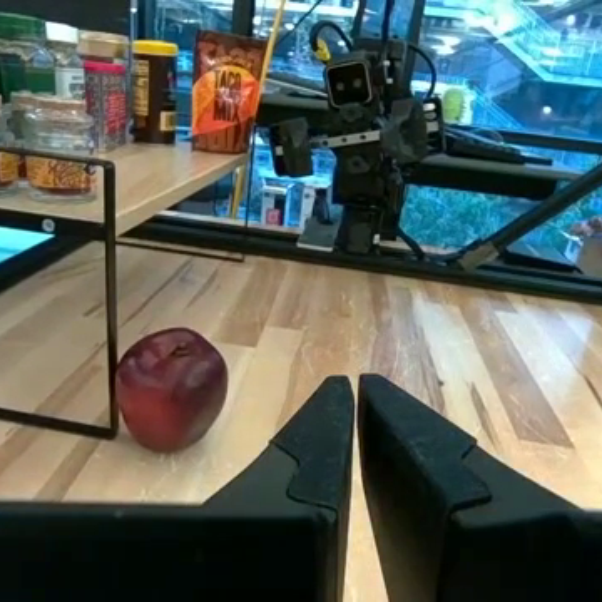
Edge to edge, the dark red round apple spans 7.0 cm.
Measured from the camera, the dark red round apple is 33.0 cm away.
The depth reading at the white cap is 44.8 cm.
